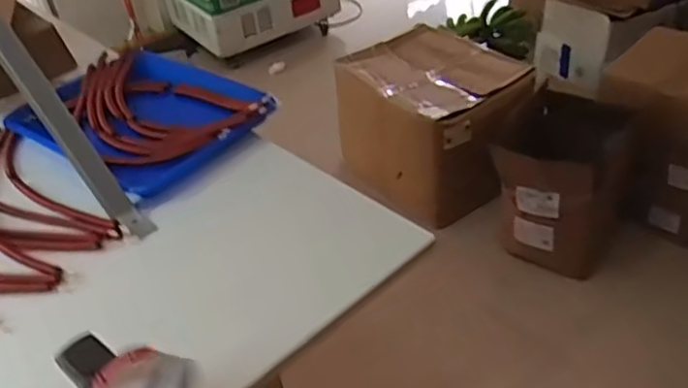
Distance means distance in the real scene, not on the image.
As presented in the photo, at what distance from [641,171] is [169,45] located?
1.953m

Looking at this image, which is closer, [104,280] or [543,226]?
[104,280]

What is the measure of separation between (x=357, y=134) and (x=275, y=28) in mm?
936

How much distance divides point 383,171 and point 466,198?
0.843 ft

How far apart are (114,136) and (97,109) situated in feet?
0.219

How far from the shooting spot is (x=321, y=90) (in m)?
2.554

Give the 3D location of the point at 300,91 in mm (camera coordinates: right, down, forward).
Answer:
(-171, -406, 2544)

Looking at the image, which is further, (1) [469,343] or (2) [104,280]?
(1) [469,343]

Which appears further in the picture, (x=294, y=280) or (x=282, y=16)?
(x=282, y=16)

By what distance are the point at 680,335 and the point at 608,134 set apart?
483 millimetres

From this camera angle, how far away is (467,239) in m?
1.590

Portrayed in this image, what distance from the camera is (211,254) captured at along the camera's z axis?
0.709m

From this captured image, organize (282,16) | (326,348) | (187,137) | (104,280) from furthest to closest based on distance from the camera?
(282,16) > (326,348) > (187,137) > (104,280)

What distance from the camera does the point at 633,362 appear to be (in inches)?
57.59

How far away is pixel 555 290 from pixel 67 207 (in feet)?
3.715

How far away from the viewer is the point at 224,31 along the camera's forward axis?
2.337 meters

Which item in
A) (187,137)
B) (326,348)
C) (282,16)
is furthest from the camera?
(282,16)

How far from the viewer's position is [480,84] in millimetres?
1640

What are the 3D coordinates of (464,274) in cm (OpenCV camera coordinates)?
(29.4, 19.5, 156.0)

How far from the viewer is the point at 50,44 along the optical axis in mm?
982

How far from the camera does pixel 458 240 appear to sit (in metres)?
1.602

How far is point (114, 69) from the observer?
0.943 meters

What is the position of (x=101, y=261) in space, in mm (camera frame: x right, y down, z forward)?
(-258, 72, 681)
